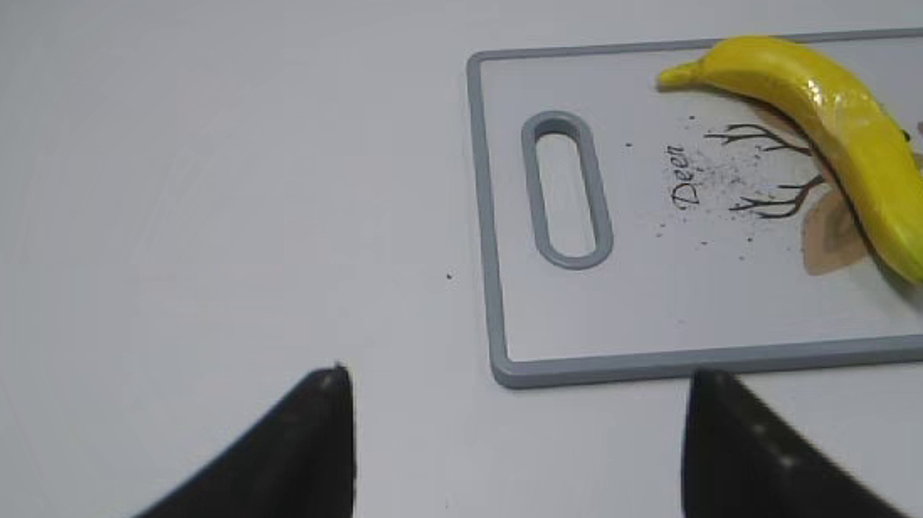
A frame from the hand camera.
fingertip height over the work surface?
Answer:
The tips are 220 mm up.
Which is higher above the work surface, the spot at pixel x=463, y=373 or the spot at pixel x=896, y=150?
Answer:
The spot at pixel x=896, y=150 is higher.
